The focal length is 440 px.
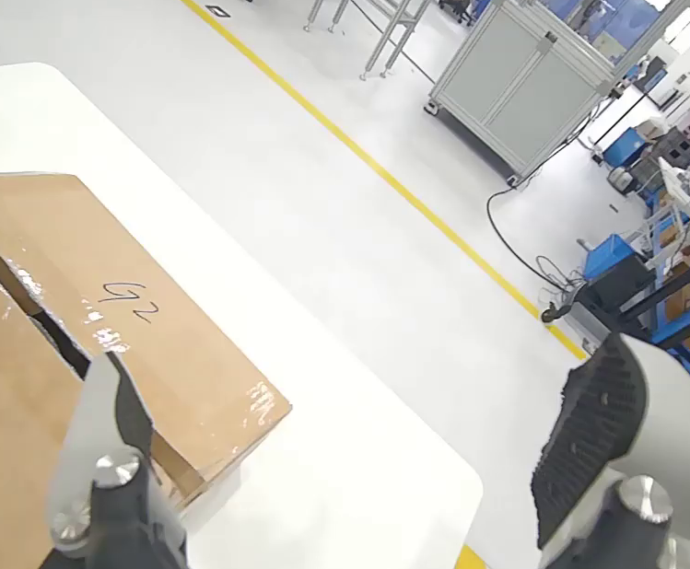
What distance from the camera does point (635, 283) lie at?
228.8 cm

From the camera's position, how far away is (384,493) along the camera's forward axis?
54.6 cm

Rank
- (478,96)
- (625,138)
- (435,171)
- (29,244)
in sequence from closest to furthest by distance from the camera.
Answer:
(29,244) < (435,171) < (478,96) < (625,138)

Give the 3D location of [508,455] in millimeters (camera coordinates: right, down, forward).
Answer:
(587, 635, 1561)

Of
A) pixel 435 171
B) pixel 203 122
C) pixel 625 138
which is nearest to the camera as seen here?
pixel 203 122

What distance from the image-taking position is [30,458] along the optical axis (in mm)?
262

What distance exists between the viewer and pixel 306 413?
569 millimetres

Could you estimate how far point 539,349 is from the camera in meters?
2.11

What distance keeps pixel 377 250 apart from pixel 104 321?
5.473ft

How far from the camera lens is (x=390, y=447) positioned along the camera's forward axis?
594 millimetres

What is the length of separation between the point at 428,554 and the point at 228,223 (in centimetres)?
136.2

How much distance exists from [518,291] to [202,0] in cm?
250.1

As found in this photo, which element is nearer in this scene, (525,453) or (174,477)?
(174,477)

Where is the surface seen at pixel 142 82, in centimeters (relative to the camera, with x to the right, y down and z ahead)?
(-87.3, -84.9, 194.5)

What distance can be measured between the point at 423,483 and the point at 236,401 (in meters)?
0.35

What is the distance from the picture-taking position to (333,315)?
5.223 feet

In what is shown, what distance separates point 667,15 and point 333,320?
285.4 centimetres

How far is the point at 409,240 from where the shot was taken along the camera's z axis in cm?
214.9

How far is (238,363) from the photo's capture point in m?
0.38

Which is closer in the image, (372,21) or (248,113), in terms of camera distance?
(248,113)

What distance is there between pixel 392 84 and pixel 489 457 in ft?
9.36

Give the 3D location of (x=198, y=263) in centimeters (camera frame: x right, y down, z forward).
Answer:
(-21.6, -2.6, 63.8)

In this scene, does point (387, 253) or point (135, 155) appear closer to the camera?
point (135, 155)
